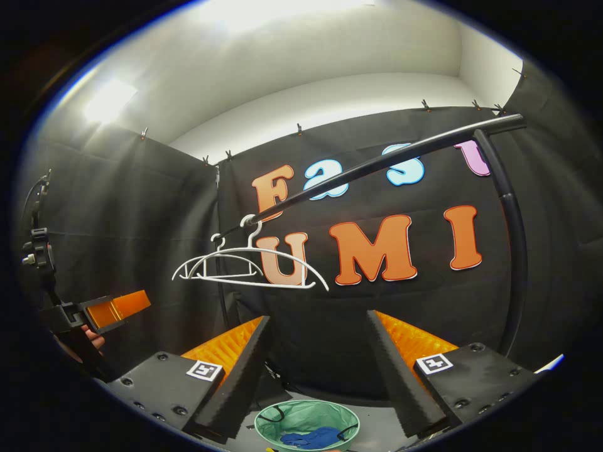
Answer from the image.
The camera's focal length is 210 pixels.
Query: So how far away from us is point column 450, row 320 in this picture? (in inches)
Result: Maybe 22.1 inches.
Query: Distance of point column 211, row 219 relative to point column 223, row 147? (in inches)
Result: I'd say 41.2 inches.
Query: From the camera, how far is point column 271, row 304? (in inches)
Result: Around 39.5 inches.
Query: Is distance camera to point column 211, row 219 smaller than 74 inches?
Result: yes
Query: Which one's nearer, point column 223, row 147 or point column 339, row 378?
Result: point column 339, row 378
Query: Quick check: how far is point column 363, row 98 from point column 385, row 344? (in inches)
Result: Straight line: 66.2 inches.
